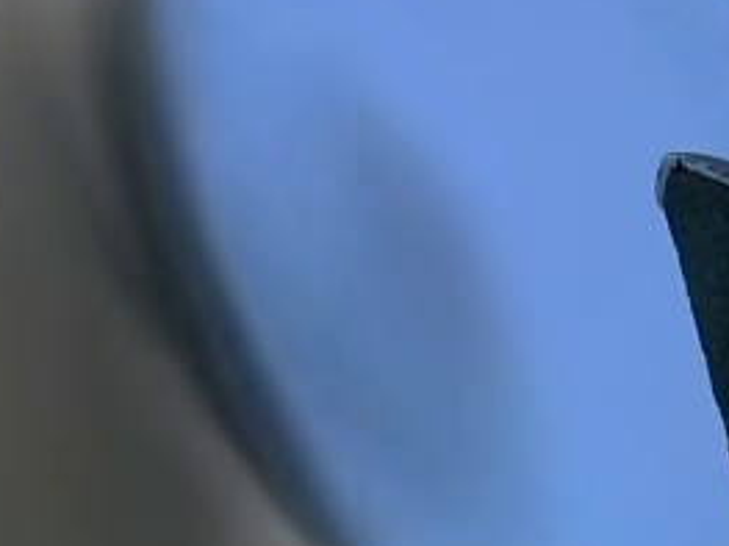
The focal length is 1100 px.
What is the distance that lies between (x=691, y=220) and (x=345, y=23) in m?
0.080

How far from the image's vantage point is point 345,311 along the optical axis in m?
0.147

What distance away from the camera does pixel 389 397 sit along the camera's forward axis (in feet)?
0.485

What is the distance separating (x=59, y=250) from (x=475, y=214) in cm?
7.3

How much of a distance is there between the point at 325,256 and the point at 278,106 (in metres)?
0.022

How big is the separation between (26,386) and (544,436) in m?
0.081

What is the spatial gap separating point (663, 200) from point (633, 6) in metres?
0.143

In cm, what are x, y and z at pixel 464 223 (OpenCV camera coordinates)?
(1.5, -0.8, 17.3)

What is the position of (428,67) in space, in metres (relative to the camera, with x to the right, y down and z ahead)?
(0.010, -0.034, 0.181)

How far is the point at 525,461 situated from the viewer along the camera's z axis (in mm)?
163

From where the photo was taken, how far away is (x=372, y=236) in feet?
0.514

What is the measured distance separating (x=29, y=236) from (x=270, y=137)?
0.039 m

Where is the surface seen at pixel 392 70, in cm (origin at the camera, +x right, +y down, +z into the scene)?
(0.4, -3.2, 17.4)

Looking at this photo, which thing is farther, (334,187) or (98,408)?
(334,187)

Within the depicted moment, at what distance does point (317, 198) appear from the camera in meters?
0.151

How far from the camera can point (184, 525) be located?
12.5 centimetres

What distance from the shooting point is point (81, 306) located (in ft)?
0.410

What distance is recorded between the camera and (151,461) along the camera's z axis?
12.5 centimetres

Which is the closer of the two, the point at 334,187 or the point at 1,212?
the point at 1,212

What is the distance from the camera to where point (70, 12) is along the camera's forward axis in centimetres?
13.8
